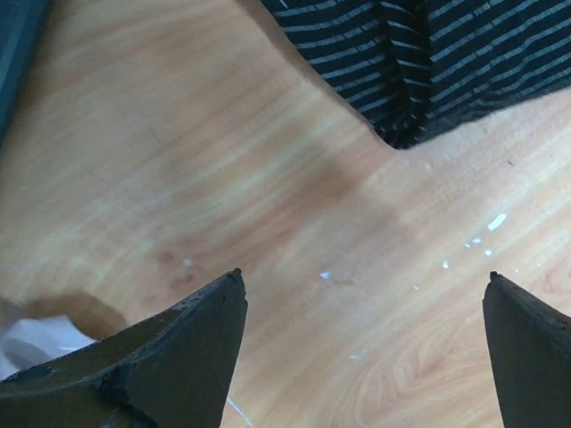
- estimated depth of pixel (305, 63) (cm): 16
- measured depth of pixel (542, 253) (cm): 18
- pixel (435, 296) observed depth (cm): 19
